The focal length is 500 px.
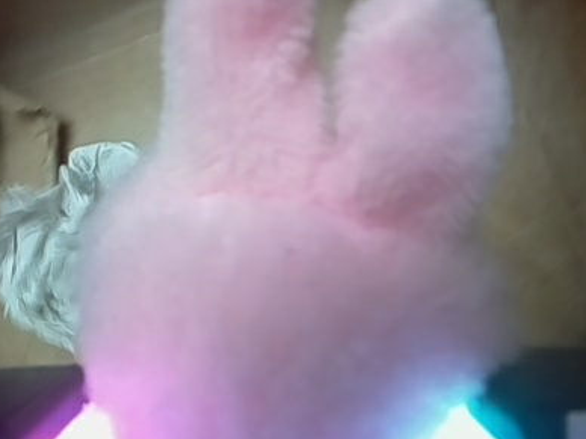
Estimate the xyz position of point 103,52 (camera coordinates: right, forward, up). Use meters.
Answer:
(-0.064, 0.163, 0.057)

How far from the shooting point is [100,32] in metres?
0.164

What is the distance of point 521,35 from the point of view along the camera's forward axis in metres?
0.165

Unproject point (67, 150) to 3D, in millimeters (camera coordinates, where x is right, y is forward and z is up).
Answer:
(-75, 160, 23)

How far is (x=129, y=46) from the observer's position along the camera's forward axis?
164 millimetres

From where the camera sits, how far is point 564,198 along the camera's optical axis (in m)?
0.167

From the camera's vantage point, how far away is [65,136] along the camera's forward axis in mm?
160

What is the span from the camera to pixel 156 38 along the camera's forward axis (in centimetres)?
16.5

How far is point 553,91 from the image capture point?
0.165 meters

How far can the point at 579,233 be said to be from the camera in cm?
16.5

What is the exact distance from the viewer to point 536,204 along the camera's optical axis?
166 mm

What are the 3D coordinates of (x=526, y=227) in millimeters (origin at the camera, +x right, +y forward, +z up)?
(75, 165, -2)
